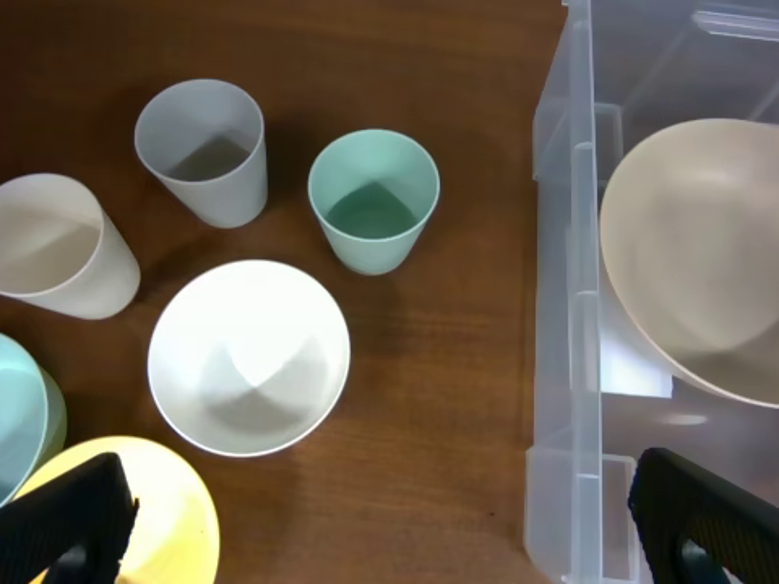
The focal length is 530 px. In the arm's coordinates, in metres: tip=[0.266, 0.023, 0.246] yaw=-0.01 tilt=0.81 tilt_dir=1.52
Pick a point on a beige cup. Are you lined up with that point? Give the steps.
Beige cup: at (43, 244)
Going straight down, the gripper lands at: (370, 485)
Offset right in the picture ≈ -0.215 m
Offset up in the picture ≈ 0.145 m
Picture right, in the arm's axes = (cos(yaw), sin(yaw)) = (cos(-0.01), sin(-0.01)) = (1.000, -0.010)
Picture up, in the arm's axes = (-sin(yaw), cos(yaw)) = (0.010, 1.000)
Move = offset right · picture right + offset up · picture up = -0.215 · (1.000, -0.010) + 0.145 · (0.010, 1.000) = (-0.214, 0.147) m
New position = tip + move = (0.266, 0.023) + (-0.214, 0.147) = (0.052, 0.170) m
Length of the move = √((-0.214)² + 0.147²) = 0.260 m
Lined up (within 0.02 m)? 0.260 ≥ 0.02, so no
